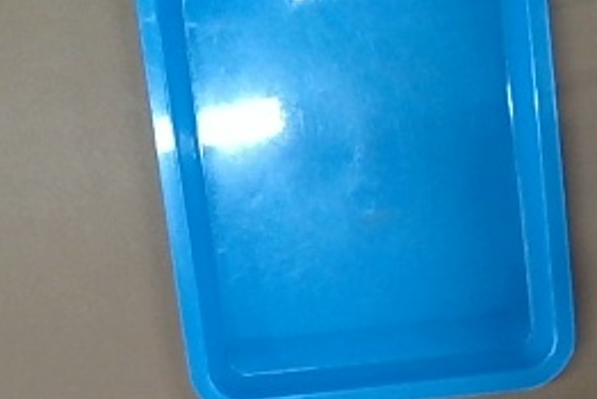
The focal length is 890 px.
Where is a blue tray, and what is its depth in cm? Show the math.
Location: (349, 69)
Opposite edges: (160, 175), (558, 125)
Size in the image = √((558 − 160)² + (175 − 125)²) = 401 px
Physical size ≈ 26.7 cm
Distance from the camera = focal length × physical size ÷ size in the image = 890 × 26.7 ÷ 401 = 59.3 cm
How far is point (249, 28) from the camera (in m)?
0.599
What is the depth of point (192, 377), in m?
0.612
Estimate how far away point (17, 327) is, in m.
0.635
